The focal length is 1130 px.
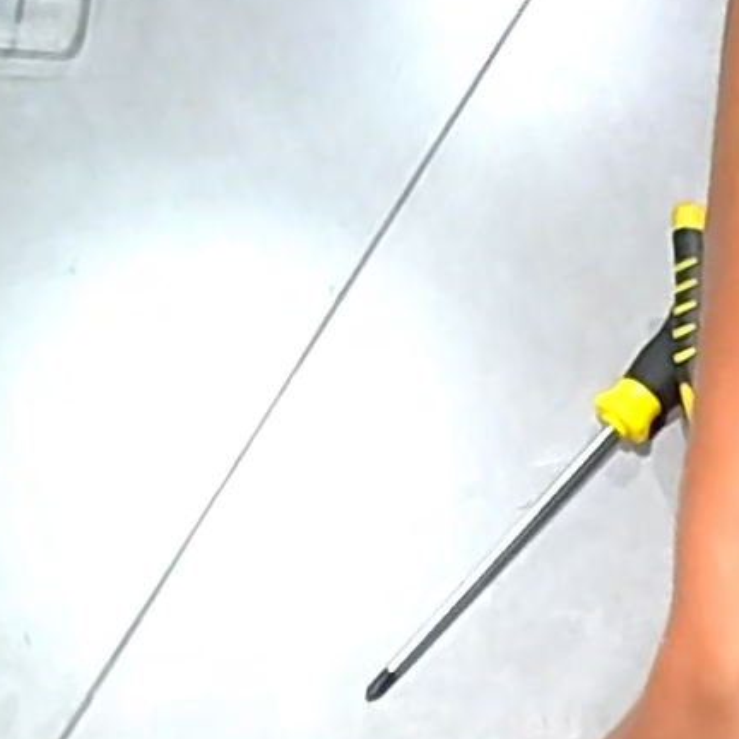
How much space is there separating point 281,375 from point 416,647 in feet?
0.433

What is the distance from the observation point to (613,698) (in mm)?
450

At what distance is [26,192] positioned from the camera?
523 mm

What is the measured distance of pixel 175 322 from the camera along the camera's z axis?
513mm

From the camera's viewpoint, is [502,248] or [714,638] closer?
[714,638]

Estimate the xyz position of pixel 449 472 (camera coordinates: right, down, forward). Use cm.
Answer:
(3.4, 4.4, 47.9)

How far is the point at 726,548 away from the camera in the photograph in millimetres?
245

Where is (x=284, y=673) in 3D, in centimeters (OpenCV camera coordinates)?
(-3.4, 12.3, 45.3)

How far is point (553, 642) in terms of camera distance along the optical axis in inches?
18.08

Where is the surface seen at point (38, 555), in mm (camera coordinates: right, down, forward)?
(-142, 80, 483)

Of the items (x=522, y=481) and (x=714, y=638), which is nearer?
(x=714, y=638)

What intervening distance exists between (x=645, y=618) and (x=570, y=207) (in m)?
0.187

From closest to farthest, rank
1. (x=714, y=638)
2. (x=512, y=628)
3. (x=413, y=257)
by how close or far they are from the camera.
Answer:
(x=714, y=638)
(x=512, y=628)
(x=413, y=257)

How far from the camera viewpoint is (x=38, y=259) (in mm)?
516

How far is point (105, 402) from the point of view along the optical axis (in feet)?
1.648

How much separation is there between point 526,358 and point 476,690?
0.143 meters

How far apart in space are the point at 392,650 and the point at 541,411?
120 mm

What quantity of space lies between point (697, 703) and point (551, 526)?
231 mm

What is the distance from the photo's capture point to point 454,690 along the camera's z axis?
0.453 meters

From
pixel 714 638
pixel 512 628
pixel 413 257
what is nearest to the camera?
pixel 714 638

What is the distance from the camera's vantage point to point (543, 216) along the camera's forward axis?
1.699ft

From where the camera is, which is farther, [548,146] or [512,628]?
[548,146]

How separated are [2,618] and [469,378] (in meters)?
0.223
